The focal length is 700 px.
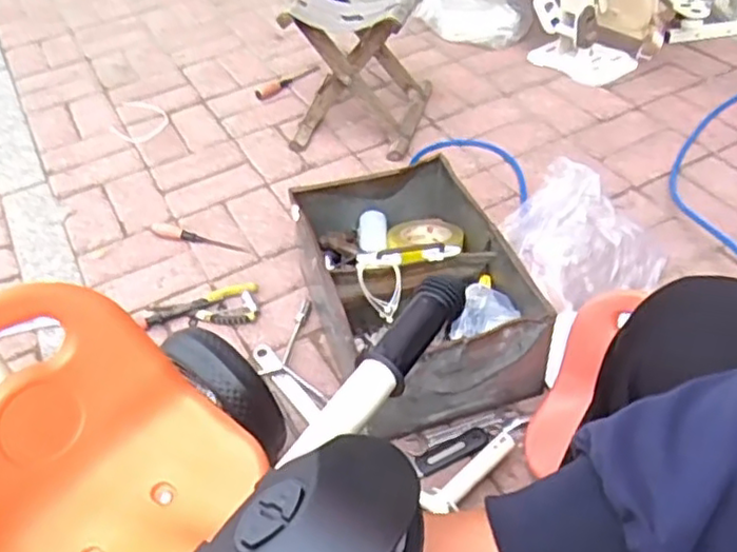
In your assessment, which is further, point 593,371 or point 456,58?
point 456,58

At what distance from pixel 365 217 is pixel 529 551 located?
34.39 inches

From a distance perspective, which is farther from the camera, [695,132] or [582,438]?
[695,132]

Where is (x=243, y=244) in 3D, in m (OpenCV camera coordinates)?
(-0.229, -0.057, 1.277)

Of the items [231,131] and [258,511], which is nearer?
[258,511]

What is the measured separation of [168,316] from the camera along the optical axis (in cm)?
115.3

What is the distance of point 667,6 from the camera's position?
154.4cm

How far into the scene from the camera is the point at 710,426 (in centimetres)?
35.4

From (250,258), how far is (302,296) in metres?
0.138

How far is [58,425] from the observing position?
0.586 meters

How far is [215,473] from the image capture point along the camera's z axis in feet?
2.024

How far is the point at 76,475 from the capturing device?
0.591m

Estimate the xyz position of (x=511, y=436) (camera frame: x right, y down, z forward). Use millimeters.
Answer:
(192, 216, 953)

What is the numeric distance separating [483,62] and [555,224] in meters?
0.673

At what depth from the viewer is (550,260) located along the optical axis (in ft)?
3.672

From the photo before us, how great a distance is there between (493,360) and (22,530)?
1.911 ft

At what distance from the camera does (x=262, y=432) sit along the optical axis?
0.840 metres

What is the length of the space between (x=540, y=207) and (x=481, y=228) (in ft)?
0.557

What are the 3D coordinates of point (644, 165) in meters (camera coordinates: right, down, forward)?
(0.527, -0.211, 1.365)

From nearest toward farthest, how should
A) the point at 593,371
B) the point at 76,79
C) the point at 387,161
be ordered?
the point at 593,371
the point at 387,161
the point at 76,79

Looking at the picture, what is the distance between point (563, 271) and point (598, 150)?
1.315 ft

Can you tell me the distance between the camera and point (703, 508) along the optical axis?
13.07 inches

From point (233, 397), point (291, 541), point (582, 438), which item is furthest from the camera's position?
point (233, 397)
